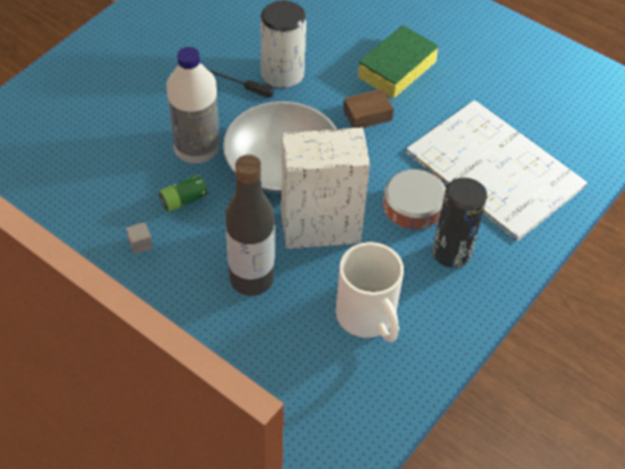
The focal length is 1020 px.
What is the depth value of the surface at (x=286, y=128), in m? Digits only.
1.51
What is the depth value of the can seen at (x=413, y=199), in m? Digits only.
1.40
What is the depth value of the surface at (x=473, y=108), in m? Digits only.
1.54
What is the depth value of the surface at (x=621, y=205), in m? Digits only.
2.50
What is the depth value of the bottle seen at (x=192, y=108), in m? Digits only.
1.39
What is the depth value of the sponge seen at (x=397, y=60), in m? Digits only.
1.56
